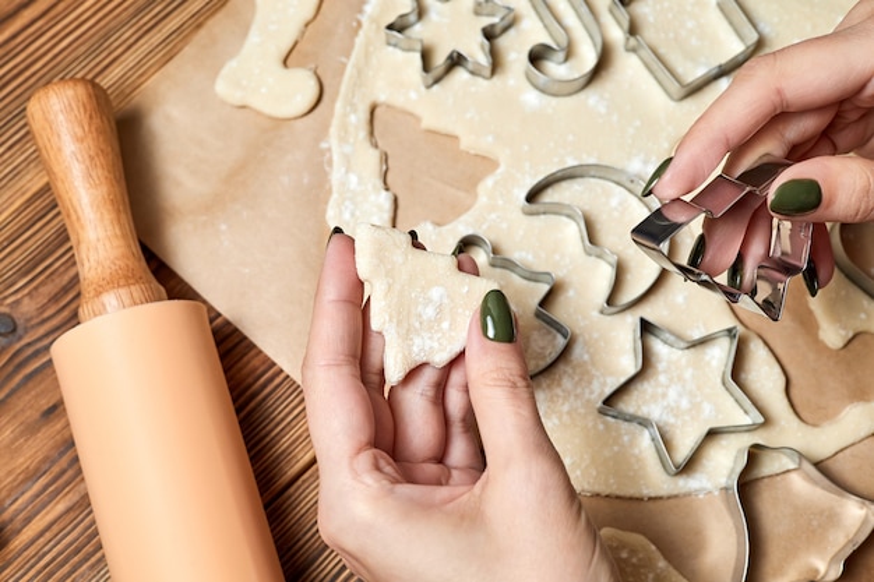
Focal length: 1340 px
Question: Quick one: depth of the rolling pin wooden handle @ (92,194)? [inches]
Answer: around 20.3 in

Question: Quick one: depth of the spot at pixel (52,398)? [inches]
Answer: around 20.8 in

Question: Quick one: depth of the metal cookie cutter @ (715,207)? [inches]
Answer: around 18.0 in

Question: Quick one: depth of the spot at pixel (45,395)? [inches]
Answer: around 20.8 in

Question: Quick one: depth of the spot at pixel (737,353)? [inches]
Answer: around 20.5 in

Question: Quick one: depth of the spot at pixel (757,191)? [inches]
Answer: around 18.4 in

